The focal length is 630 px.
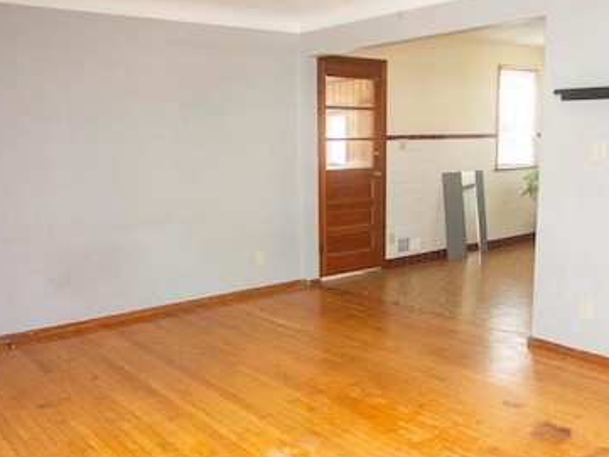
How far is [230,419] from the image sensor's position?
10.1 feet

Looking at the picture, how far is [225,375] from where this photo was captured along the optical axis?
12.1 feet

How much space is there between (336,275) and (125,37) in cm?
287

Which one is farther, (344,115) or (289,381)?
(344,115)

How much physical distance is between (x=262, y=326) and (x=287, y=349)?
0.57m

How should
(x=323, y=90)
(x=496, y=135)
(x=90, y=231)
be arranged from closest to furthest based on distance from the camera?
(x=90, y=231) → (x=323, y=90) → (x=496, y=135)

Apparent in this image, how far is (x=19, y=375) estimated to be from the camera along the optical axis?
12.2 ft

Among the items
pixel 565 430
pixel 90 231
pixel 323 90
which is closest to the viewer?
pixel 565 430

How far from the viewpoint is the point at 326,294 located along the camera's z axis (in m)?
5.59

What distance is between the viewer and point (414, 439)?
2.85 meters

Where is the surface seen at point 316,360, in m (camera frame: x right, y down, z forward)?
(0.07, 0.83, 3.92)

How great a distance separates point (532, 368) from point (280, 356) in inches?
60.3

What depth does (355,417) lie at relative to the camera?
122 inches

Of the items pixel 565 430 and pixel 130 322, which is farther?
pixel 130 322

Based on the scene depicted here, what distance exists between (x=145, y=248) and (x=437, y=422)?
2791mm

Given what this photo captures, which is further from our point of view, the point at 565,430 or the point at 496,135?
the point at 496,135

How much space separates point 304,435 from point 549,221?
6.95 feet

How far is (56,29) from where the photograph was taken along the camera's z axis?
172 inches

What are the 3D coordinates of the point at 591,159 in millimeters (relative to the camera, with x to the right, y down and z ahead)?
(1679, -402, 3697)

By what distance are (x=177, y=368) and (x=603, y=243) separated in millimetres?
2641

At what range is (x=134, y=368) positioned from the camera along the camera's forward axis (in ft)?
12.5

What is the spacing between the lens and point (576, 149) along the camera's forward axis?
3769 mm

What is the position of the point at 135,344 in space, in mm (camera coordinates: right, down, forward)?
(-1154, 798, 4259)
